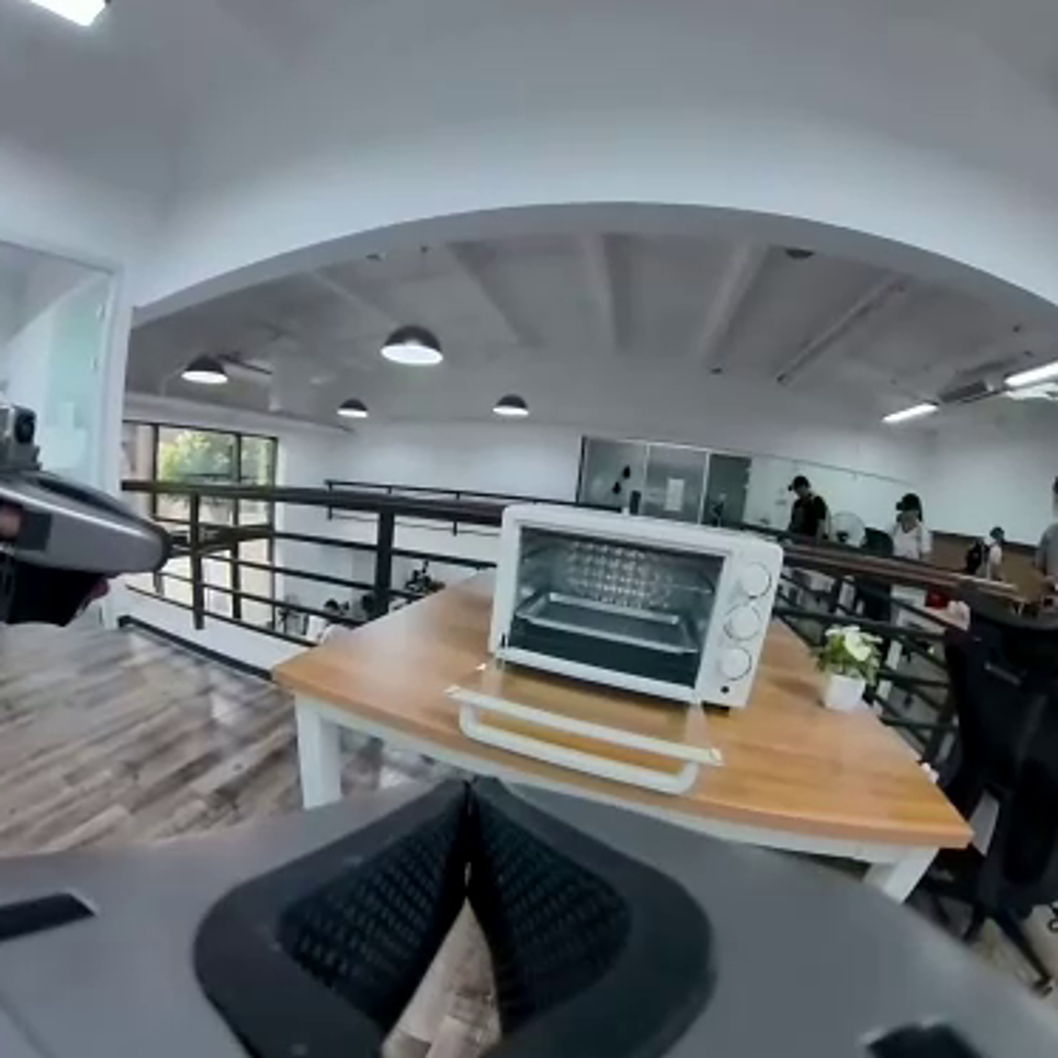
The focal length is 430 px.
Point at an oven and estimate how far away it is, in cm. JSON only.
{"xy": [653, 605], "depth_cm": 85.1}
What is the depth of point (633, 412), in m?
5.428
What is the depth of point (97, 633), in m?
2.256
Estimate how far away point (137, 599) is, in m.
2.641
